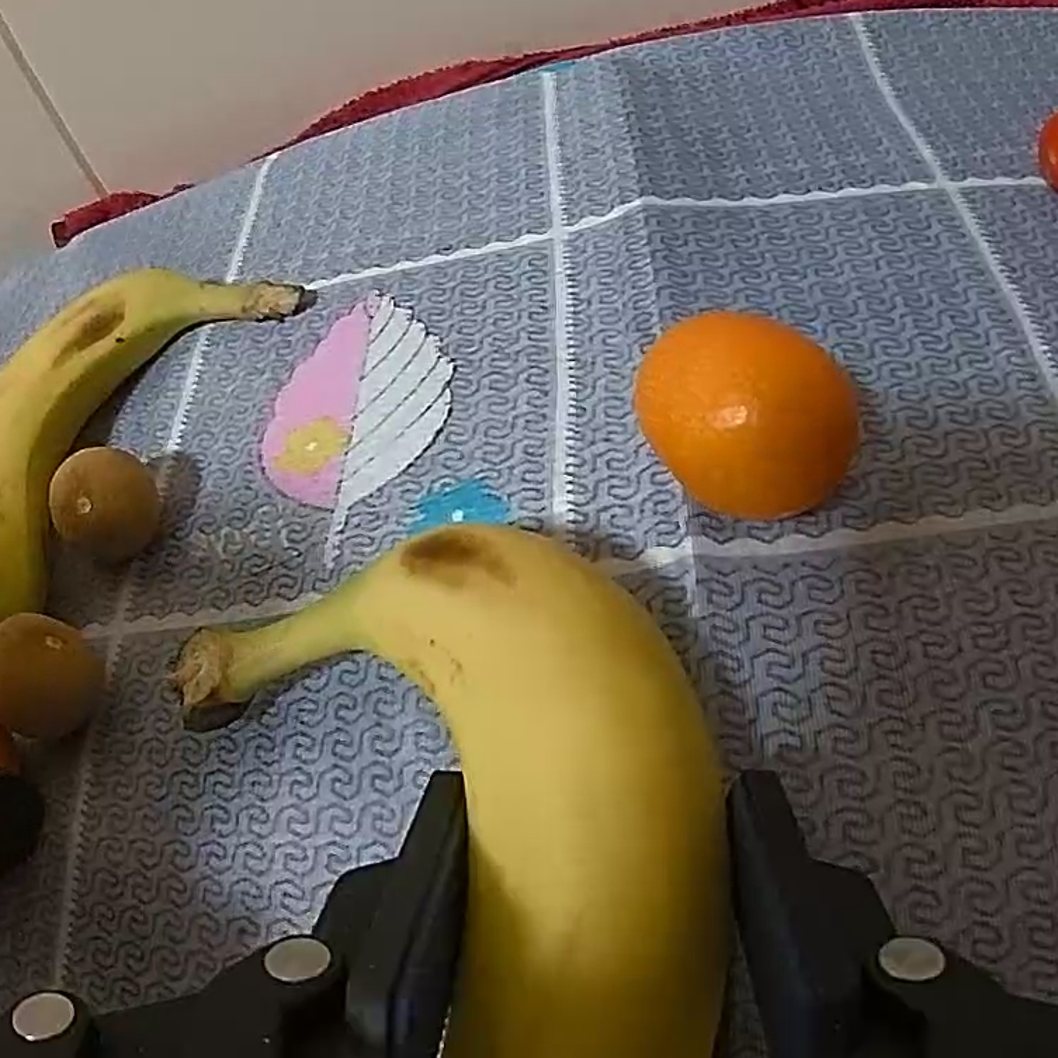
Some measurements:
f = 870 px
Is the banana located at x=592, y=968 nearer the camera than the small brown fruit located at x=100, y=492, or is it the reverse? The banana.
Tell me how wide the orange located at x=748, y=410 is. 3.9 cm.
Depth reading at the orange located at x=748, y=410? 13.4 cm.
